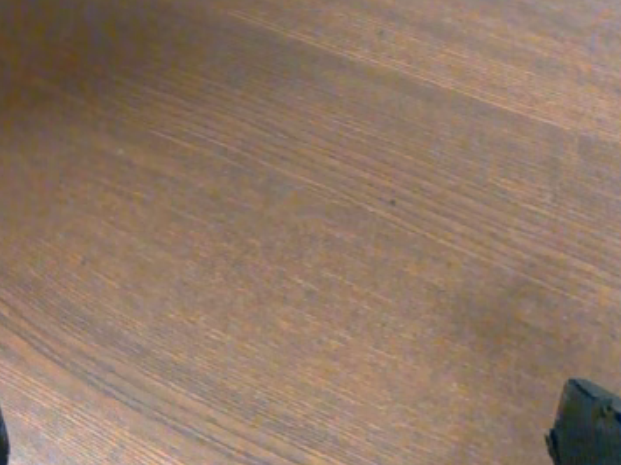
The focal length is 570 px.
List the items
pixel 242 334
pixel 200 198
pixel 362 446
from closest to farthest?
pixel 362 446
pixel 242 334
pixel 200 198

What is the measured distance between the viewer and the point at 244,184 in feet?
1.22

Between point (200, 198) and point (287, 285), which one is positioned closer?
point (287, 285)

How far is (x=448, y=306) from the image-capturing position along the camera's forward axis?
0.34 m

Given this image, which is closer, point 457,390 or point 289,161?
point 457,390

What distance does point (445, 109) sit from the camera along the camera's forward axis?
0.38 m

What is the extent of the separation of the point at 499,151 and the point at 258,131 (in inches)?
6.26

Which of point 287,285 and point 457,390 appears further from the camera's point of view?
point 287,285

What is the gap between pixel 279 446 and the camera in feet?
1.04

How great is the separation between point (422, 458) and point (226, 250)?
0.17 m

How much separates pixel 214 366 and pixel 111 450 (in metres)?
0.07

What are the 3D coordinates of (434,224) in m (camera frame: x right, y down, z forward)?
(0.076, -0.005, 0.355)

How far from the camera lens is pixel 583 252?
13.46 inches

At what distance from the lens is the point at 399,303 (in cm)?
33.9

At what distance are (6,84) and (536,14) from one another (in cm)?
39.4

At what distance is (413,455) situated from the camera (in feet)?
1.02

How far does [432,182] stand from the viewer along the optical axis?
1.194ft

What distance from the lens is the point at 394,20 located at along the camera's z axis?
0.41 m

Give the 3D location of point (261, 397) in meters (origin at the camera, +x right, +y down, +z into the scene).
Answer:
(-0.028, 0.094, 0.326)

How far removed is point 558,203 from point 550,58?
0.11 metres

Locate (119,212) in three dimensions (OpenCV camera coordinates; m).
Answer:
(-0.127, -0.013, 0.373)

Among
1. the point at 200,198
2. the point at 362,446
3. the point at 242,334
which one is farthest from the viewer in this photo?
the point at 200,198

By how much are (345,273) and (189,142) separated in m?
0.14
